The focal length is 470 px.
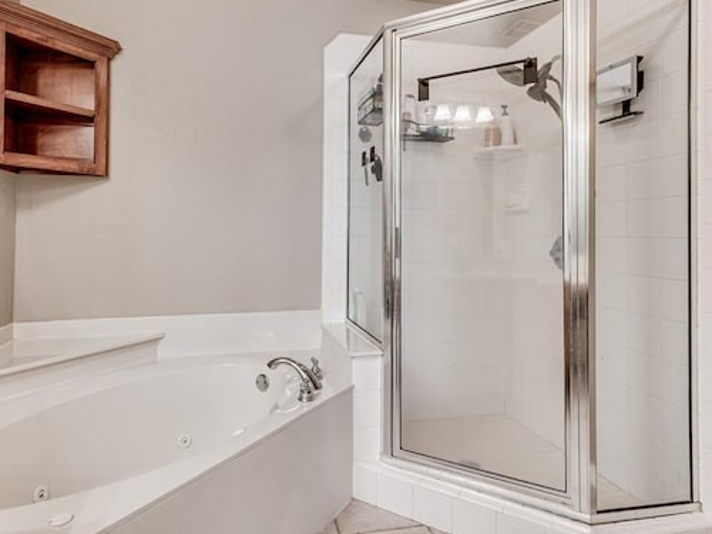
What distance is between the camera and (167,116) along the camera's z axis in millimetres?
2222

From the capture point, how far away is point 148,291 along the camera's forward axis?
7.43ft

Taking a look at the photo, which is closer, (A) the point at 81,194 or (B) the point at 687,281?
(B) the point at 687,281

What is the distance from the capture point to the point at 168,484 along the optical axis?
117 centimetres

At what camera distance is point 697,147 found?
1.66m

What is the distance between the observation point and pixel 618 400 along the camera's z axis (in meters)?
1.86

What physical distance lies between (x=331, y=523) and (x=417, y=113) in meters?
1.66

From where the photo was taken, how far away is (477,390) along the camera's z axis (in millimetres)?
2276

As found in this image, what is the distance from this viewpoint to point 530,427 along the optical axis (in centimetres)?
205

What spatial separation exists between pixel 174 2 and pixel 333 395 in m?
2.00

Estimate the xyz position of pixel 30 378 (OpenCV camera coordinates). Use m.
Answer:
(-1.27, 0.43, 1.78)

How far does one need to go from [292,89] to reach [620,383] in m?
1.96

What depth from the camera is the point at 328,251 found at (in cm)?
251

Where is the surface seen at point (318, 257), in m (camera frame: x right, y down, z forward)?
(-0.21, -0.06, 2.50)

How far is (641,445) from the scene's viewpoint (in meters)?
1.83

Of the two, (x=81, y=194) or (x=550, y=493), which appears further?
(x=81, y=194)

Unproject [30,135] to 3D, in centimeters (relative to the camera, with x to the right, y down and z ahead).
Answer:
(-151, -61, 205)

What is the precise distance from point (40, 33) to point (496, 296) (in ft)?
7.56

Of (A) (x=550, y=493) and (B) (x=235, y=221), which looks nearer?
(A) (x=550, y=493)

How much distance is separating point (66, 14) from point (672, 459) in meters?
3.08

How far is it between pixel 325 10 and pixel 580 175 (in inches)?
63.5
